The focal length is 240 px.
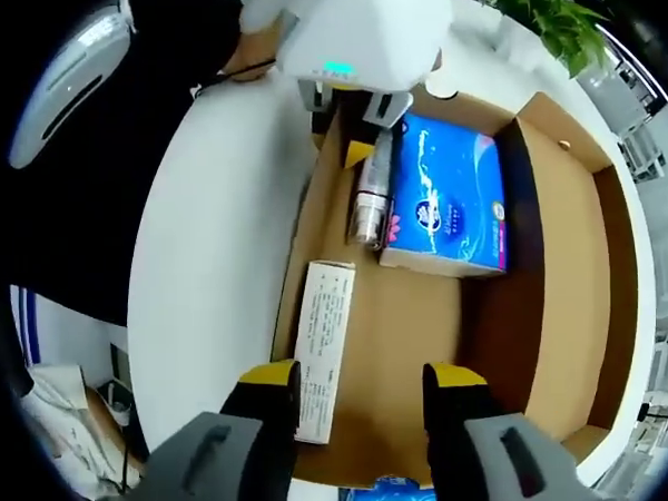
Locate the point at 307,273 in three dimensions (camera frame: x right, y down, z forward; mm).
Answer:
(-16, 14, 146)

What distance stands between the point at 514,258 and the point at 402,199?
98mm

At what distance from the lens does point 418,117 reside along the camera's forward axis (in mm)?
179

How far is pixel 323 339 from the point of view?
12.9 cm

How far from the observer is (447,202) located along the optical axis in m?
0.152

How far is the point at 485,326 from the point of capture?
6.26 inches

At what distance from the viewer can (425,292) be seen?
7.67 inches

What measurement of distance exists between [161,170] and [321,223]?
26.0 cm

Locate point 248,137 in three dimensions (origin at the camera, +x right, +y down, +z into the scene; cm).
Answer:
(-10.5, -13.8, 25.0)

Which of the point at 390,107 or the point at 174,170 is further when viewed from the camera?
the point at 174,170

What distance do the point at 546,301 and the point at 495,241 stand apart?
2.37 inches

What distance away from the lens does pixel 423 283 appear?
0.646 feet

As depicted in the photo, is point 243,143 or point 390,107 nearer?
point 390,107

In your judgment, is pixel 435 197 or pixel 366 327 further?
pixel 366 327

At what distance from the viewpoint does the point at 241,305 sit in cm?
20.0

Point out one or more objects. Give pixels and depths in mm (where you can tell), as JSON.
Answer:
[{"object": "white round table", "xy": [213, 266], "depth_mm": 211}, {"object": "box floor", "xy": [402, 322], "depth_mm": 189}, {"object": "green plant", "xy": [558, 21]}]

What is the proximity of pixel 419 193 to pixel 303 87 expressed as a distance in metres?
0.121

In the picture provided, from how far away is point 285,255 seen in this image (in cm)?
21.0
